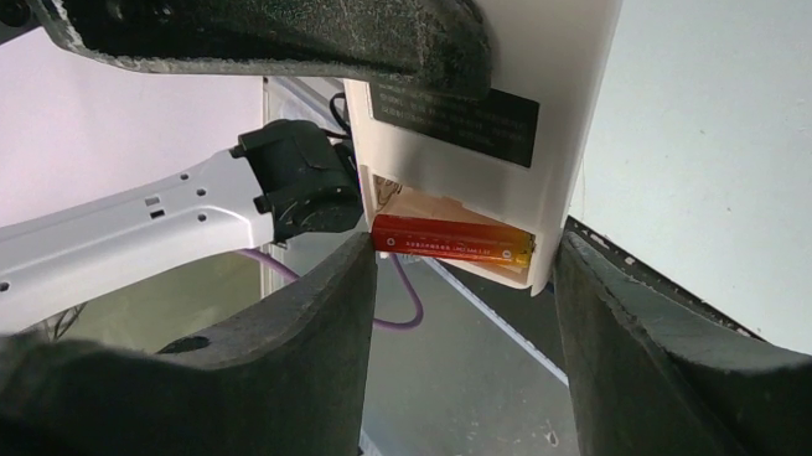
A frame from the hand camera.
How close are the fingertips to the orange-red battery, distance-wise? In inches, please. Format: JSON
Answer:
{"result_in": 0.7}
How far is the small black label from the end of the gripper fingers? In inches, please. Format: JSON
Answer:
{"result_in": 2.1}
